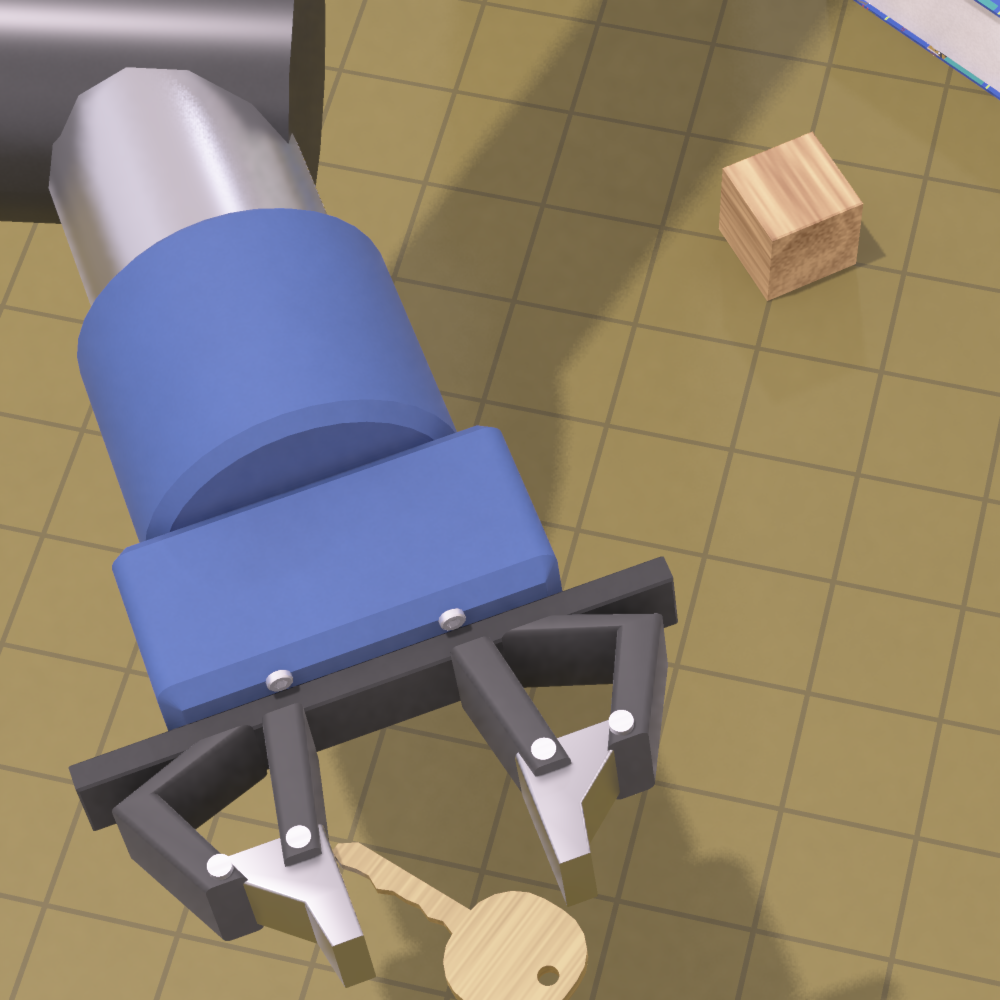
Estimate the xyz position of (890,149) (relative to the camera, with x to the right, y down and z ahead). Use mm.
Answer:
(107, -96, 930)

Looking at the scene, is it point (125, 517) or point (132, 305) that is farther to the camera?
point (125, 517)

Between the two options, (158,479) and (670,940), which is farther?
(670,940)

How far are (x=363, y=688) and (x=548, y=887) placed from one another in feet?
0.637

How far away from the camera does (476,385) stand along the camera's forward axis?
89.0cm

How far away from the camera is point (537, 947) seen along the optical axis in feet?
1.980

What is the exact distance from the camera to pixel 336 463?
648 millimetres

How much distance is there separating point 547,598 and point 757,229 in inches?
10.78

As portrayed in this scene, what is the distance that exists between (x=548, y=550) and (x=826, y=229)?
0.913ft

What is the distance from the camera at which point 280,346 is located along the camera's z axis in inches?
25.35

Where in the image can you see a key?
(487, 934)

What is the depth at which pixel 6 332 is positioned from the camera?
902 millimetres

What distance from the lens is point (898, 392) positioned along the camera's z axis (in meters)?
0.887

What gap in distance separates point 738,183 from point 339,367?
0.888 feet

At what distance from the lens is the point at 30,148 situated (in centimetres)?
70.3

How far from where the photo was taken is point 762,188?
0.890m

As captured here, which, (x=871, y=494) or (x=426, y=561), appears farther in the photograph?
(x=871, y=494)

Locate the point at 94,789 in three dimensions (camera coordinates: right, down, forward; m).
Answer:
(-0.075, 0.053, 0.624)
